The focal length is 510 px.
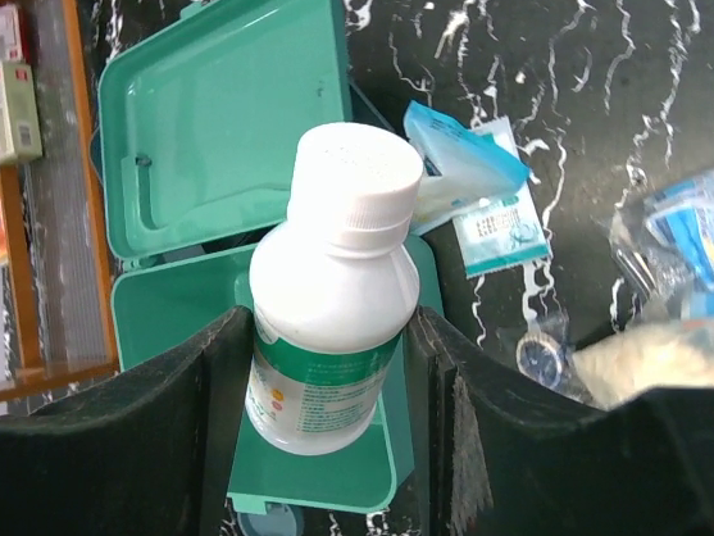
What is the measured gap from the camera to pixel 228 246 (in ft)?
1.08

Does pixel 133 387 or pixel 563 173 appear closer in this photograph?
pixel 133 387

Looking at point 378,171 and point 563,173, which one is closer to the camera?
point 378,171

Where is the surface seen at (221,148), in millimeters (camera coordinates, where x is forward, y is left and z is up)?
(349, 95, 84)

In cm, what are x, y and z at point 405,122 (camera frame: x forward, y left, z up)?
(32.2, -3.1, 9.3)

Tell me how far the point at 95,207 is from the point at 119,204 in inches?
7.56

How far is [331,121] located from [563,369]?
218mm

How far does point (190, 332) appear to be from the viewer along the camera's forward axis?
1.397ft

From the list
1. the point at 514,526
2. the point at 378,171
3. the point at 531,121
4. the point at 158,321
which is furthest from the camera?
the point at 158,321

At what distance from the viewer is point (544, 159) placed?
333mm

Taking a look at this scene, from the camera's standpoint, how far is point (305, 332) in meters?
0.12

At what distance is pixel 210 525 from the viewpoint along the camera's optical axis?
98 mm

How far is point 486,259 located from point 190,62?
0.847ft

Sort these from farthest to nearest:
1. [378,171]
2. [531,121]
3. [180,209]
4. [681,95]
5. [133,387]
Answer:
[180,209] → [531,121] → [681,95] → [378,171] → [133,387]

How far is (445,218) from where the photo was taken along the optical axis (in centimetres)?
35.5

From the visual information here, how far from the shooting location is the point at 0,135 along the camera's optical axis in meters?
0.60

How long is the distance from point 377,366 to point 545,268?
9.29 inches

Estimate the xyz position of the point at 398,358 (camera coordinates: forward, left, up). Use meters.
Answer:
(0.291, -0.024, -0.052)

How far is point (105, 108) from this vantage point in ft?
1.27

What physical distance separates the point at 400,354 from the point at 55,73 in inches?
21.96

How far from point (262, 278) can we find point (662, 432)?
0.10 m

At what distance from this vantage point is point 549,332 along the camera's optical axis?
1.113 ft

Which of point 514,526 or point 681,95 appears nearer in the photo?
point 514,526
